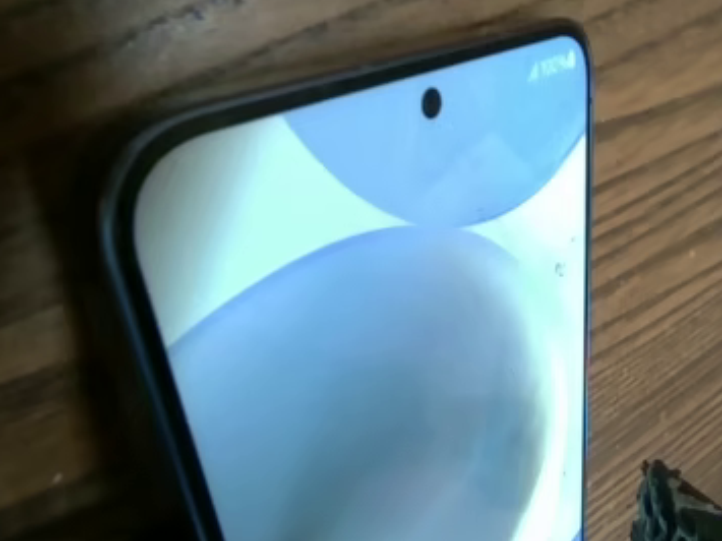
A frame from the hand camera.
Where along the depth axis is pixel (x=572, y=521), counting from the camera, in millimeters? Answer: 128 mm
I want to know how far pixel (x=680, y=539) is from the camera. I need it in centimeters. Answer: 7.7 cm
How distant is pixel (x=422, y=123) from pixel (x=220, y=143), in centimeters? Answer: 2.6 cm
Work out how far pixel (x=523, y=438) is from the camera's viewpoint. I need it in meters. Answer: 0.113 m
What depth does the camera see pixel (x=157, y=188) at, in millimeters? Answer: 71 mm
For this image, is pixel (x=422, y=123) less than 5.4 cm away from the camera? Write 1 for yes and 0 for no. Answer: 0
